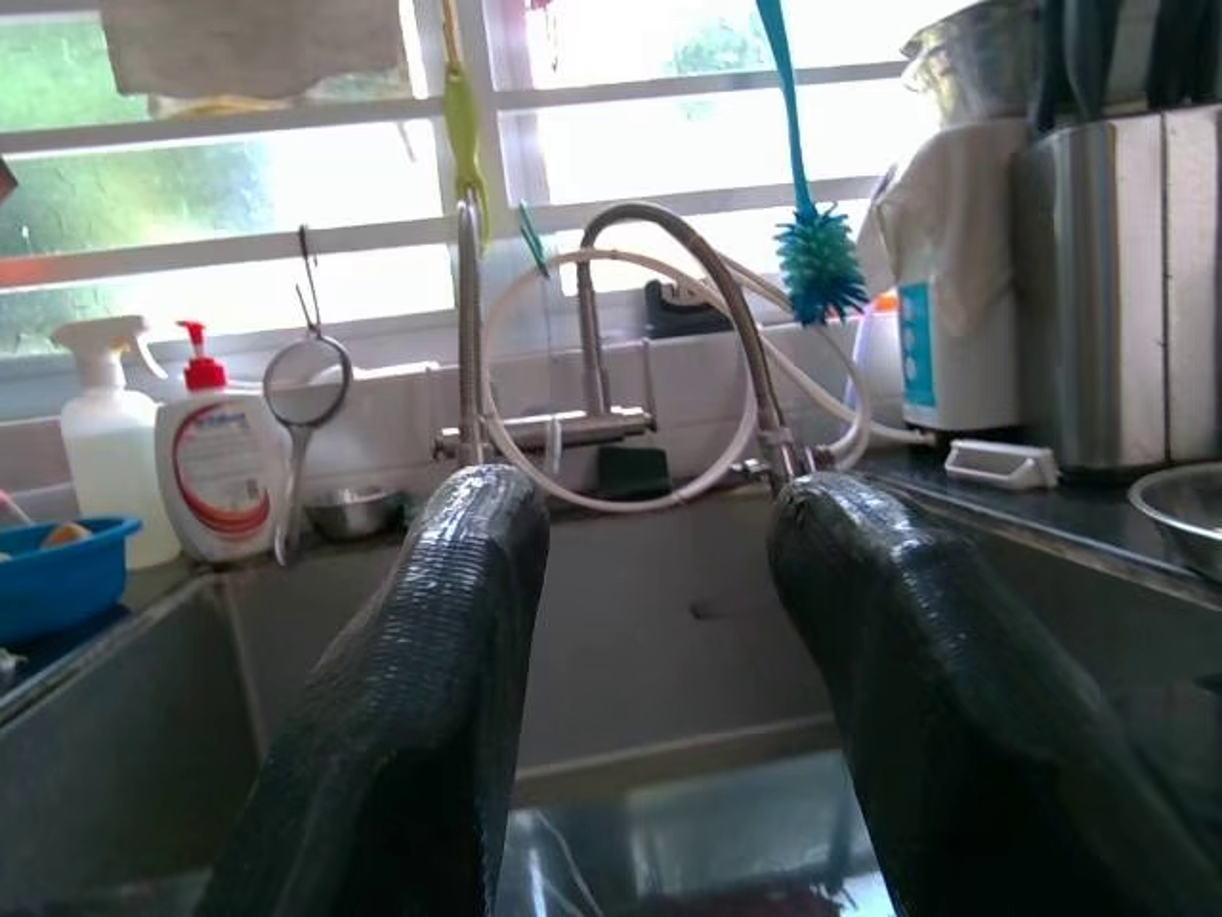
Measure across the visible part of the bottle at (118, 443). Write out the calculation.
True span ≈ 6.8 cm
Endpoints: (66, 448), (153, 440)
Span in the image = √((153 − 66)² + (448 − 440)²) = 87 px
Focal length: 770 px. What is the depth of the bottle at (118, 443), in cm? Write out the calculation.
Distance = focal length × true span / span in the image = 770 × 6.8 / 87 = 60.2 cm
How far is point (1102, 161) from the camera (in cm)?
47.3
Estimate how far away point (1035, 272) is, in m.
0.531
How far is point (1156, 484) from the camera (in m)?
0.373
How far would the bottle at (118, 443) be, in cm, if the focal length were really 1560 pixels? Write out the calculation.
Distance = focal length × true span / span in the image = 1560 × 6.8 / 87 = 121.9 cm
